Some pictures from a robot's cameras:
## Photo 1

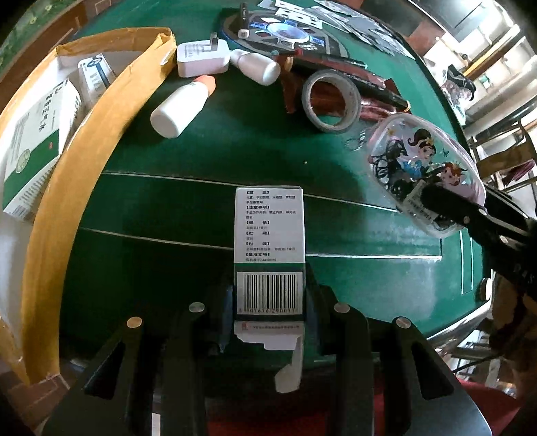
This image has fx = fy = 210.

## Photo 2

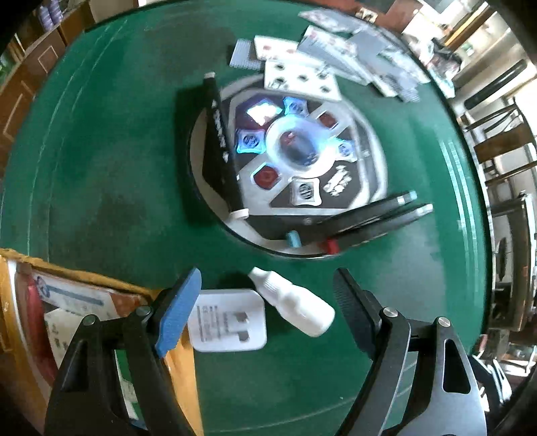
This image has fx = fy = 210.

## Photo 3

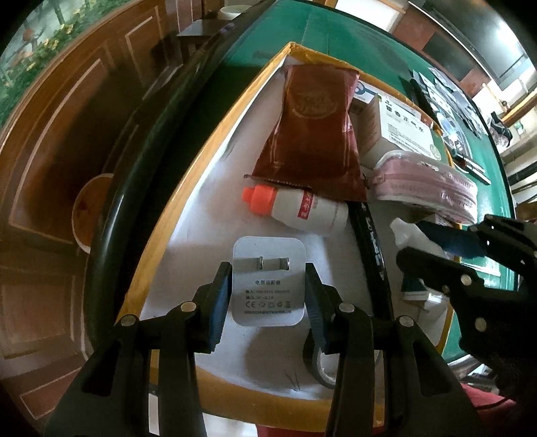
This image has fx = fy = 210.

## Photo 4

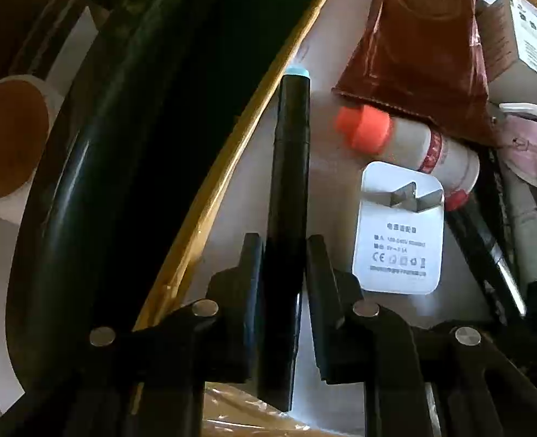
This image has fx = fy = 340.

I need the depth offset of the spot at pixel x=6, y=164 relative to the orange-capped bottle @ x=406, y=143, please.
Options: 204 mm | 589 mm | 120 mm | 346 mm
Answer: 346 mm
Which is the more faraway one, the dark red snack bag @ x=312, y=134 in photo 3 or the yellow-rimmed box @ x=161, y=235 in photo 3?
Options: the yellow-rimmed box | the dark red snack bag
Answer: the dark red snack bag
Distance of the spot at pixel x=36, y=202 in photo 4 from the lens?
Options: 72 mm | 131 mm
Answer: 131 mm
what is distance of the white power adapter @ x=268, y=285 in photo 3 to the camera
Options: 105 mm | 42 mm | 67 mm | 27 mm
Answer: 105 mm
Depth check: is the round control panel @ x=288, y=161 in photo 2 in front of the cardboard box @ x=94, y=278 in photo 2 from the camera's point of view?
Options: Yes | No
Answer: No
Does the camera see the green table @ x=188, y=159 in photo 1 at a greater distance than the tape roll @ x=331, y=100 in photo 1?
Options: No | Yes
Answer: No
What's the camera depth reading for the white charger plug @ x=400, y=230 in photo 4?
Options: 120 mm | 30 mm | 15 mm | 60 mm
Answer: 120 mm
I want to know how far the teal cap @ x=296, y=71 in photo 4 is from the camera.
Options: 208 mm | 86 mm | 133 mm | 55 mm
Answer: 133 mm
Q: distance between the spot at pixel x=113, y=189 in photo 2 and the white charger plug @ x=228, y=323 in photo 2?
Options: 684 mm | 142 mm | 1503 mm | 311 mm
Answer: 142 mm
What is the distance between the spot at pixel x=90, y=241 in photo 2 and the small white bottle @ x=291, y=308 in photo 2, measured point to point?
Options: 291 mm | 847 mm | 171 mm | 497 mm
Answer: 171 mm
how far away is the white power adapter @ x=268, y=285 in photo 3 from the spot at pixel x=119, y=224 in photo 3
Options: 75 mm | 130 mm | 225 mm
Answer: 130 mm
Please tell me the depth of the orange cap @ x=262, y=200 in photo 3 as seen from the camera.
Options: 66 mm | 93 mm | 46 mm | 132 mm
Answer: 132 mm
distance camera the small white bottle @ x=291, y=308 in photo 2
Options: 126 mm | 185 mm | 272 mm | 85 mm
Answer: 126 mm
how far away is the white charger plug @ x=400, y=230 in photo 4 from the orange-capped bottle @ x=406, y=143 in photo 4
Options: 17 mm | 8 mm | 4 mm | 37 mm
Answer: 37 mm
